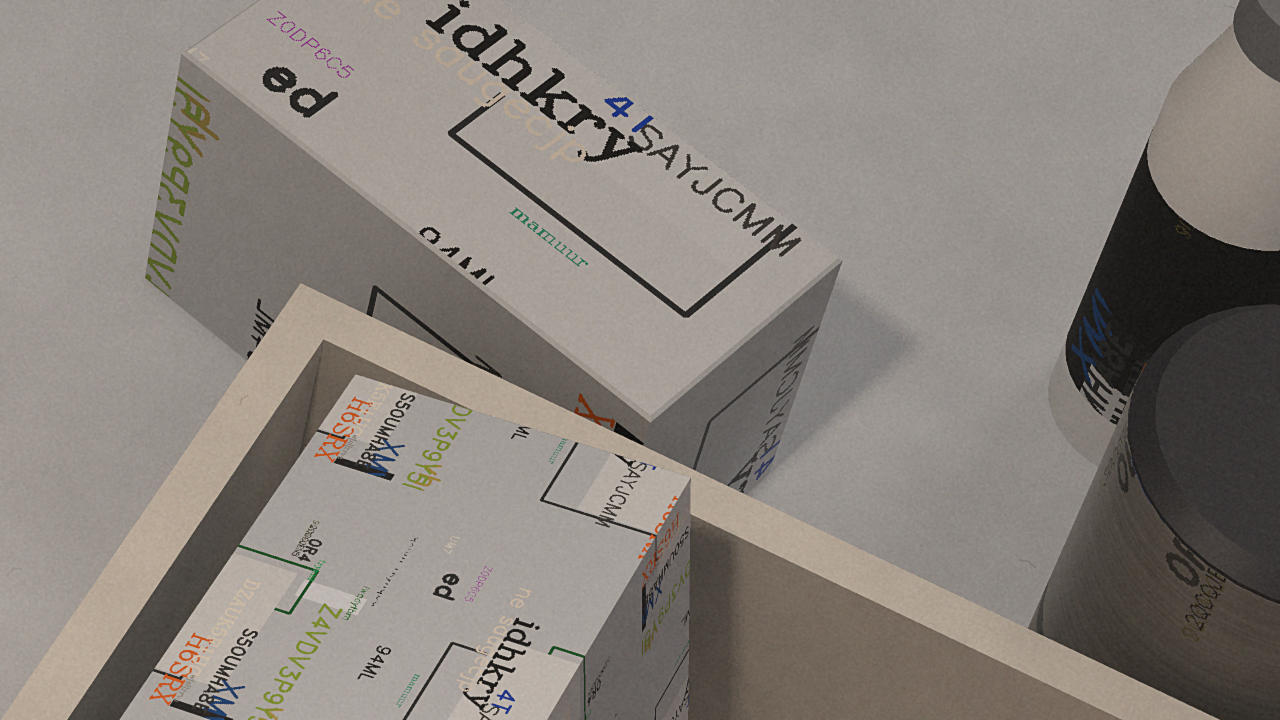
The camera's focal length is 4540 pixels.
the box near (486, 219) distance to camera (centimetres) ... 90.5
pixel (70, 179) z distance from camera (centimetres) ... 98.7
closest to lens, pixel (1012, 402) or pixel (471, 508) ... pixel (471, 508)
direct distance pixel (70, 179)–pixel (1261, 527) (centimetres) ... 28.7
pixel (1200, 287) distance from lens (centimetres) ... 94.0
